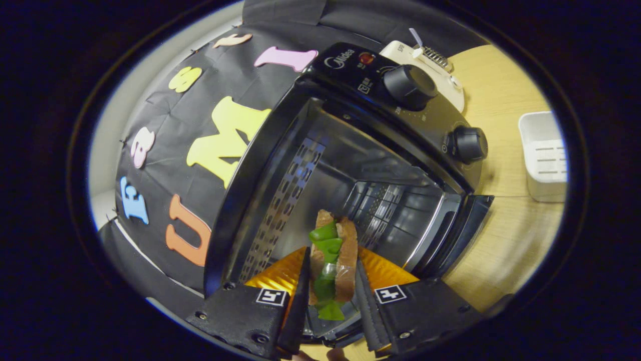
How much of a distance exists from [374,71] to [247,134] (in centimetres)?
53.7

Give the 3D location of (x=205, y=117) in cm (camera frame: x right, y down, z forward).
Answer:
(-48.4, -31.3, 46.8)

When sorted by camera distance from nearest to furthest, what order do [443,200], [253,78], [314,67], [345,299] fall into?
[314,67]
[345,299]
[443,200]
[253,78]

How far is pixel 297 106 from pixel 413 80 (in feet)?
0.230

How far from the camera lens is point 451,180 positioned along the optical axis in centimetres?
9.9

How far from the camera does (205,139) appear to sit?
0.481 m

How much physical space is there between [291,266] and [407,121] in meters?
0.134

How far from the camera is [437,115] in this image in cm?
8.4

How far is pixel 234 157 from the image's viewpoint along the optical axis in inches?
19.84

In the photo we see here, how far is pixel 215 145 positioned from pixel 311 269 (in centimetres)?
60.5

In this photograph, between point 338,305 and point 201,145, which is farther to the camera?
point 201,145

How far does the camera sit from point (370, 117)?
0.083m

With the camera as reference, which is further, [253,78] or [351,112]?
[253,78]

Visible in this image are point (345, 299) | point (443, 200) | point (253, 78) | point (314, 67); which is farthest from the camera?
point (253, 78)

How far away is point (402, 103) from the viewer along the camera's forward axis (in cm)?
7.8

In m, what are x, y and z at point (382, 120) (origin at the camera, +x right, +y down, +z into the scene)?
(0.035, -0.043, 0.083)

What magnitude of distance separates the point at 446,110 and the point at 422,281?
13.9cm

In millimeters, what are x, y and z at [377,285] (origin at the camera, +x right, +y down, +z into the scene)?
(32, 68, 73)

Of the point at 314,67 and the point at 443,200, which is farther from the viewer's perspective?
the point at 443,200

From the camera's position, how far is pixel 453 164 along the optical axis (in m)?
0.090

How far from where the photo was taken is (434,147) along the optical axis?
86 millimetres

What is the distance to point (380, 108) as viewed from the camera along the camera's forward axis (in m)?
0.078
